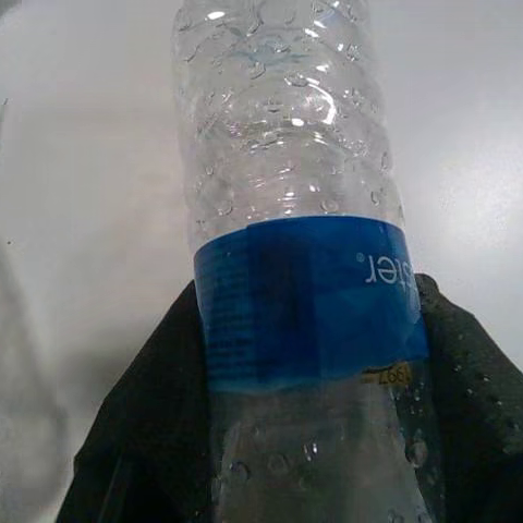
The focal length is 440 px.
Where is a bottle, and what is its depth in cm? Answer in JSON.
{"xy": [292, 272], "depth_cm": 6.8}
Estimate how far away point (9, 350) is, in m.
0.16
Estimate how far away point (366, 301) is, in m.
0.07
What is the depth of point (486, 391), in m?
0.07
